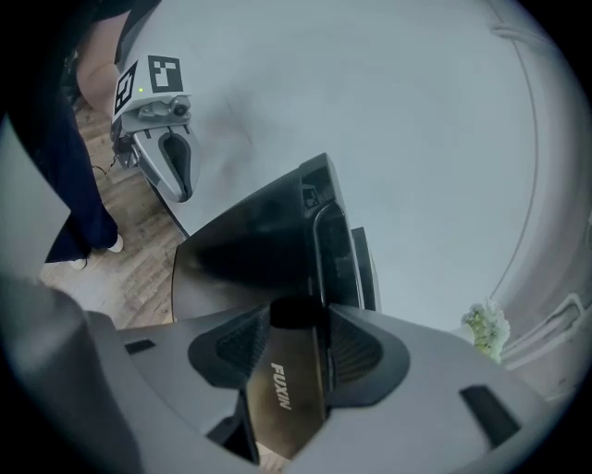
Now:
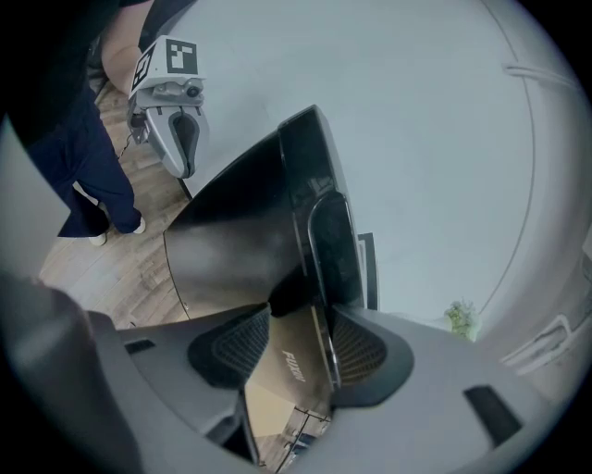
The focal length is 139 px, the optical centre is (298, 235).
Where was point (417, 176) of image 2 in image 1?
[412, 152]
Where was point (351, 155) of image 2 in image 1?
[329, 136]
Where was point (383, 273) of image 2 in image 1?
[382, 271]
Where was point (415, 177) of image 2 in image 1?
[410, 153]
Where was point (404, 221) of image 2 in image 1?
[402, 209]
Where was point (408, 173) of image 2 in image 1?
[400, 150]
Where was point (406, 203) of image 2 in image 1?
[402, 186]
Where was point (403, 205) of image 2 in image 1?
[399, 190]
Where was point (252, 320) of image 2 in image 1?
on the gripper
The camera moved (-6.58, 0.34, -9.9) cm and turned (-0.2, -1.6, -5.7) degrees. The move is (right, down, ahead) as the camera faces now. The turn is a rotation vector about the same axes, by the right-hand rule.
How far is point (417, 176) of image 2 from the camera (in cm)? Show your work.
Match in image 1: (412, 152)
Lens distortion: too large to triangulate
Estimated depth ≈ 40.9 cm
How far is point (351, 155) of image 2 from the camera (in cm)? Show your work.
Match in image 1: (329, 136)
Lens distortion: too large to triangulate
Estimated depth ≈ 46.8 cm
